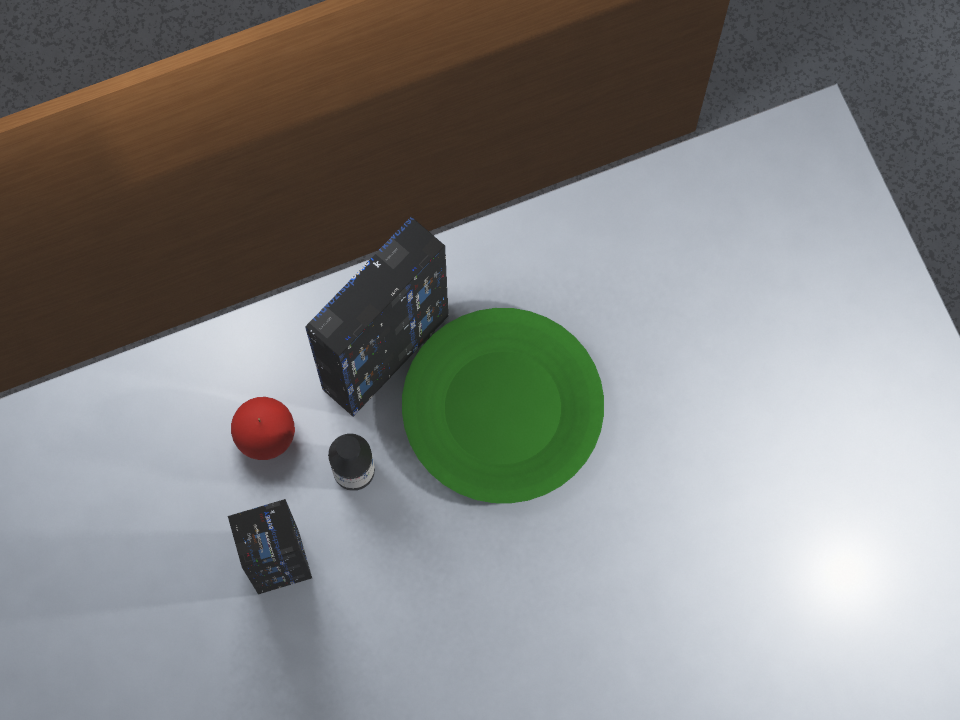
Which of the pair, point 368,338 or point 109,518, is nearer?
point 368,338

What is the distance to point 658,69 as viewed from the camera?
11.247 ft

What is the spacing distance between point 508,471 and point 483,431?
0.064 meters

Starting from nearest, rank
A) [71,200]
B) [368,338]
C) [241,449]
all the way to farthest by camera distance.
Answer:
[368,338] < [241,449] < [71,200]

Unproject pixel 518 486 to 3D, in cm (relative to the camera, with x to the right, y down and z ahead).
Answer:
(5.1, 16.6, 270.4)

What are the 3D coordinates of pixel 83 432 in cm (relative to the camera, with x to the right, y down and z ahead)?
(-52.8, 9.7, 273.9)

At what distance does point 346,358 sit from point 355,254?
1.210 meters

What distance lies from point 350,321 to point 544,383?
375 mm

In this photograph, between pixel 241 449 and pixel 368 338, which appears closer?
pixel 368 338

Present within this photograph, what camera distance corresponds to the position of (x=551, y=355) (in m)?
2.759

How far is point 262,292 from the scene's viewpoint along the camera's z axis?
12.113 feet

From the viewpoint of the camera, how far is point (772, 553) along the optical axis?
2.695 m

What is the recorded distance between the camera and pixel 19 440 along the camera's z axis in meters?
2.736

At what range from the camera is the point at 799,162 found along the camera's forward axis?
284.7 cm

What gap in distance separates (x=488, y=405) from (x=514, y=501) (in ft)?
0.458

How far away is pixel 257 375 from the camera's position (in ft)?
9.060

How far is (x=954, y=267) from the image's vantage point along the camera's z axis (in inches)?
146.23
